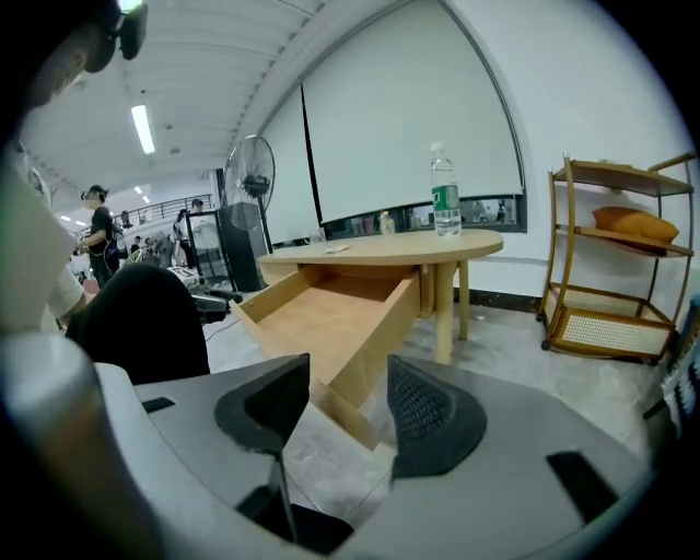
**Find the green-labelled bottle and give the pixel.**
(443, 195)

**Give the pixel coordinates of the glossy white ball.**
not in frame

**Give me the direct distance from point (350, 254) to point (486, 159). Measure in millimetres. Digits only.**
1081

